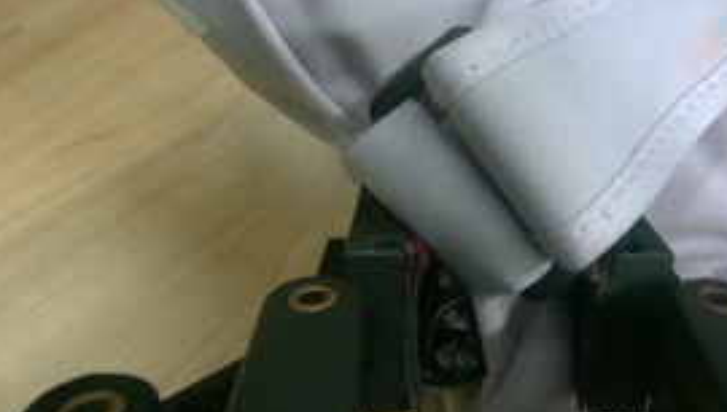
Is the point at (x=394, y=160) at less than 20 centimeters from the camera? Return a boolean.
true
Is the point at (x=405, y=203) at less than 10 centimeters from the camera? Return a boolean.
true
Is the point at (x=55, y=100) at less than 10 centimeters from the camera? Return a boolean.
false
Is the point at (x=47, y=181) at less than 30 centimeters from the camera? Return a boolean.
true
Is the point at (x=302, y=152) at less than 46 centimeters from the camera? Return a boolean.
true
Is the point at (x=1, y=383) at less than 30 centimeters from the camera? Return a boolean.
true
